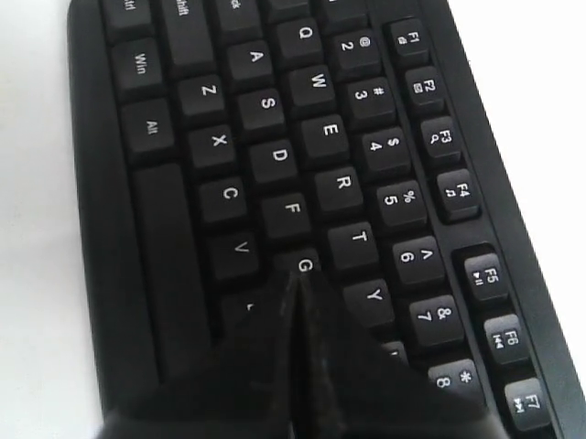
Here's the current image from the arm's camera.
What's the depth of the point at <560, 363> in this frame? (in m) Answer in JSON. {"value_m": 0.137}
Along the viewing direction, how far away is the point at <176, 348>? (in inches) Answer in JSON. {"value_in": 5.4}
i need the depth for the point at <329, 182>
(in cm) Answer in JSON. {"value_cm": 14.8}
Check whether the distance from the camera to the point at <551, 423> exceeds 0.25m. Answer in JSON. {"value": false}
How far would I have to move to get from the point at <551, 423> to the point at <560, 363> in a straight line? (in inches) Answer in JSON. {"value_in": 0.7}
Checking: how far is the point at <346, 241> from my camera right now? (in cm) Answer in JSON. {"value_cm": 14.3}
